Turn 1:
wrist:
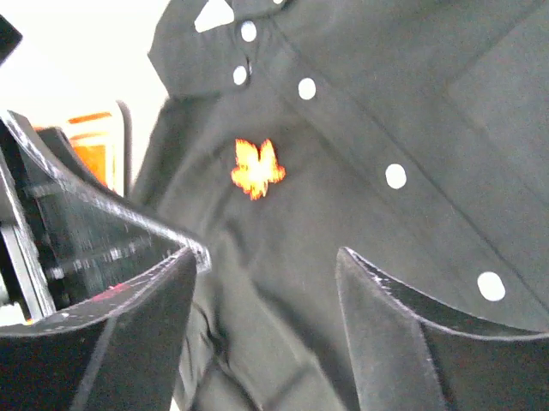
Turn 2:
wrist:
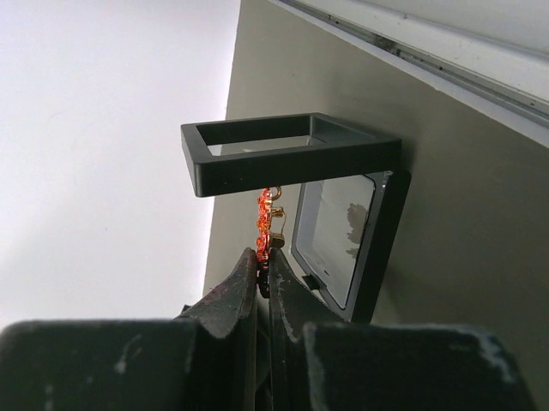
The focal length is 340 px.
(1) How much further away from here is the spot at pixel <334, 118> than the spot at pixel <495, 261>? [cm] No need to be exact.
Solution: 7 cm
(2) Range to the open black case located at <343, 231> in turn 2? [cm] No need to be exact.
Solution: 15 cm
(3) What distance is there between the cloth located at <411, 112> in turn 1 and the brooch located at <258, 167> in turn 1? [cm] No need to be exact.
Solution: 12 cm
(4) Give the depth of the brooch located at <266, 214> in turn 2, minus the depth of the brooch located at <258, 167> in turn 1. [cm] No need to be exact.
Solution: -14 cm
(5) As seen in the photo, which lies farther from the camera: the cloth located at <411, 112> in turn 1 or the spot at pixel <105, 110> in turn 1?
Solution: The spot at pixel <105, 110> in turn 1
